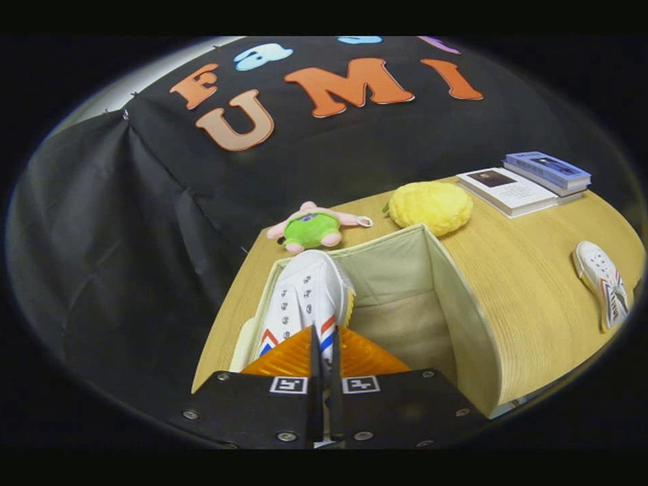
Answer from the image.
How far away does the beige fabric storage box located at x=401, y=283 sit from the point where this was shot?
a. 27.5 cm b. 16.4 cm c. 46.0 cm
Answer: a
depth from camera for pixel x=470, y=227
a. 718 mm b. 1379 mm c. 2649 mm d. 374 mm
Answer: d
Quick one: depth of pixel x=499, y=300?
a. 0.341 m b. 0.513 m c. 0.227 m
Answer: c
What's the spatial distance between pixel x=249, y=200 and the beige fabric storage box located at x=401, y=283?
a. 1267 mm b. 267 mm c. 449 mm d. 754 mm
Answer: d
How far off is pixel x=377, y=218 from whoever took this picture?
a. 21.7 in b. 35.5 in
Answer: a
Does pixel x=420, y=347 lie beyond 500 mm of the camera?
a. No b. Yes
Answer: a
